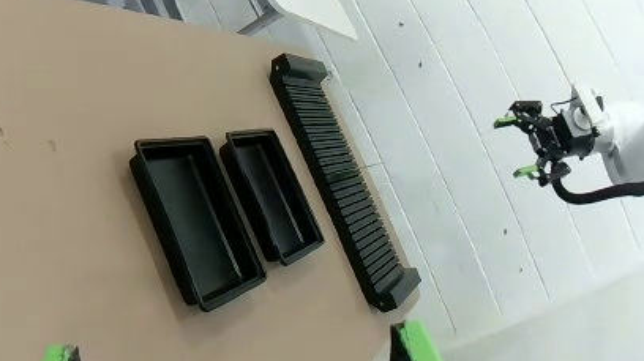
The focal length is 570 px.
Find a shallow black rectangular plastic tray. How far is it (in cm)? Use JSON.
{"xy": [207, 243], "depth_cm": 64.5}
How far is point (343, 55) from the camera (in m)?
2.129
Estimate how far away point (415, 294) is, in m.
1.105
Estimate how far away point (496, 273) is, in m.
1.913
